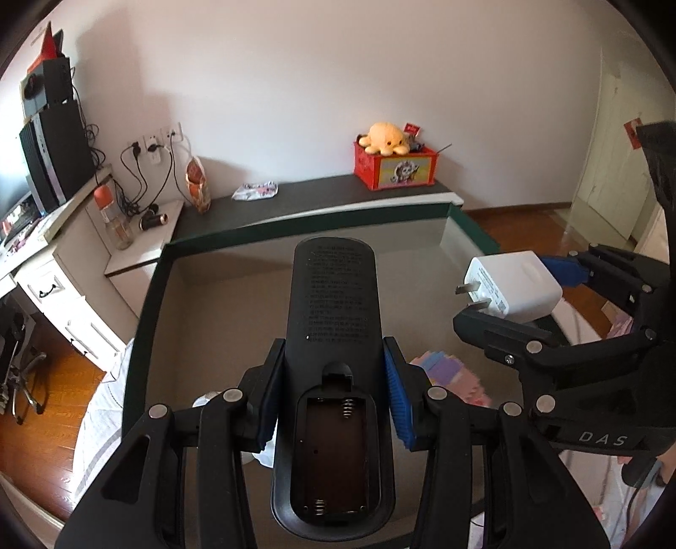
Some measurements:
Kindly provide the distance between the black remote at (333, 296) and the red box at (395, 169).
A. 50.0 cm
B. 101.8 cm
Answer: B
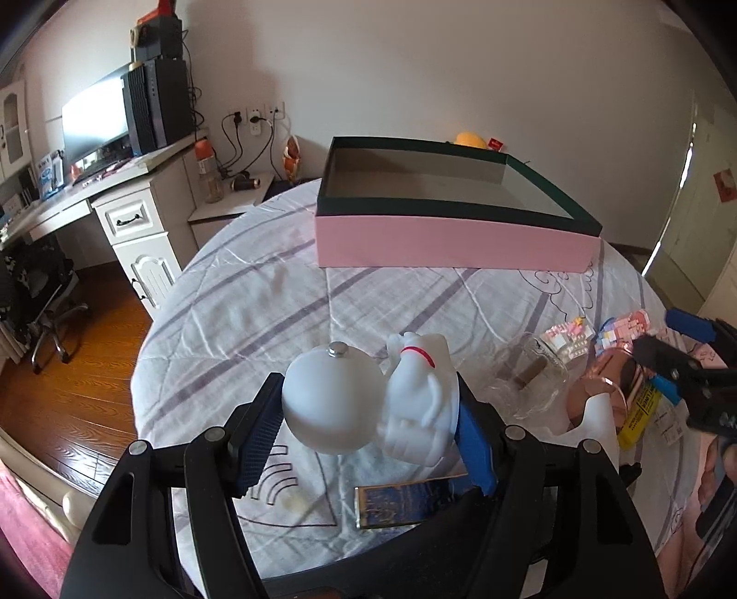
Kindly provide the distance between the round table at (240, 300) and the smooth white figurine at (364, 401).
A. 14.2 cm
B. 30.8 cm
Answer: A
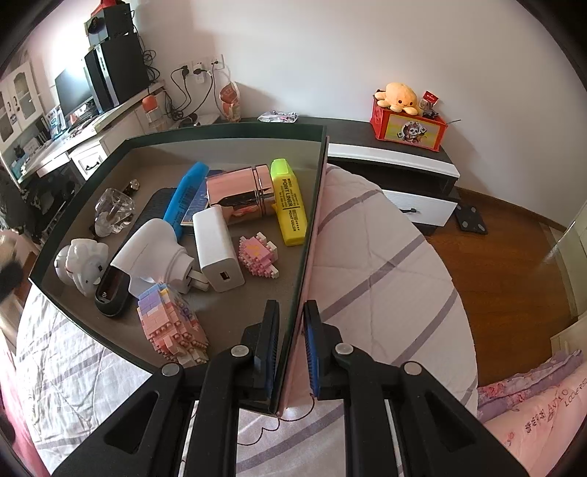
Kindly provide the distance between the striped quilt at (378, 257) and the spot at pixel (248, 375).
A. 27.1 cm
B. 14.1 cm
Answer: B
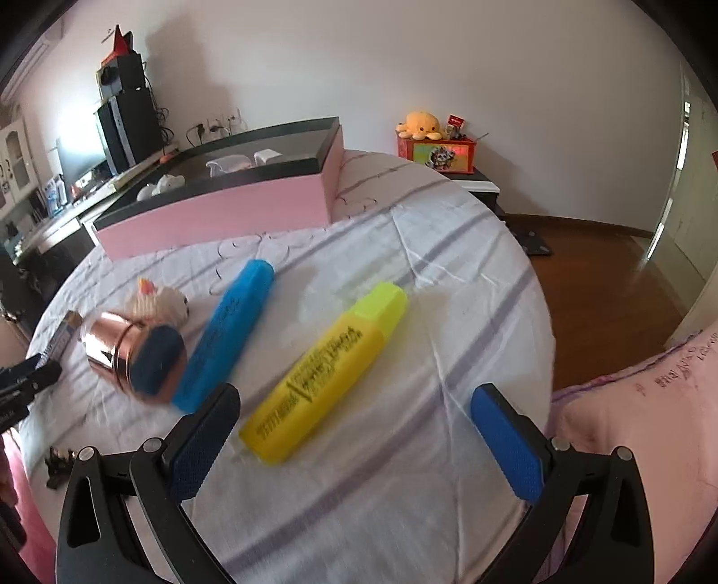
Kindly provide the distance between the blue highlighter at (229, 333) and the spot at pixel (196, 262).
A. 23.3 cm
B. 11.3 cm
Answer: B
